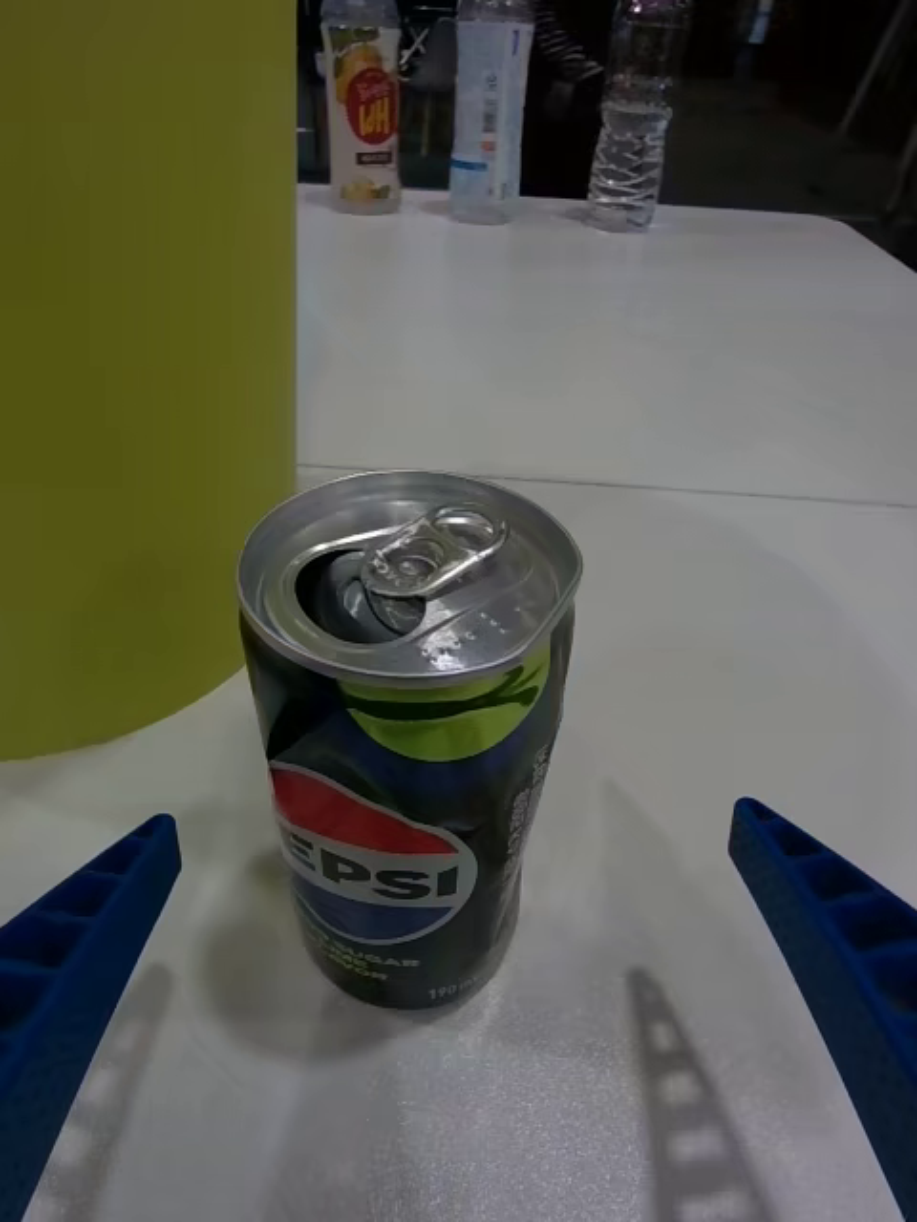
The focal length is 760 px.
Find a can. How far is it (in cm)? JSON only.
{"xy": [407, 745], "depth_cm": 10.3}
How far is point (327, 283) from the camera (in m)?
0.541
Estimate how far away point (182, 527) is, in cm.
19.7
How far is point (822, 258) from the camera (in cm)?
64.6
